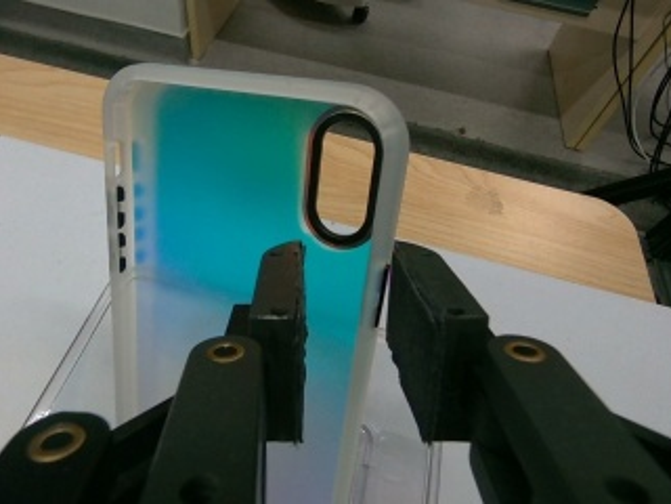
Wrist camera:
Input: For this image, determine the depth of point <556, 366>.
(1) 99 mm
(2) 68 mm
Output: (2) 68 mm
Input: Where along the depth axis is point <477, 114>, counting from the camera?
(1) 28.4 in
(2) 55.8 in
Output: (2) 55.8 in
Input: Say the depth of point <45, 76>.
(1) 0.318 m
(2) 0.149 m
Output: (1) 0.318 m
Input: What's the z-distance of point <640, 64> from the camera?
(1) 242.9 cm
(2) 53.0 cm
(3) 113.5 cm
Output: (3) 113.5 cm
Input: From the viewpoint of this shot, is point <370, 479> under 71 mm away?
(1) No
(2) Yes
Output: (1) No
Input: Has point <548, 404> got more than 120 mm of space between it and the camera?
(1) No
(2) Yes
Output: (1) No
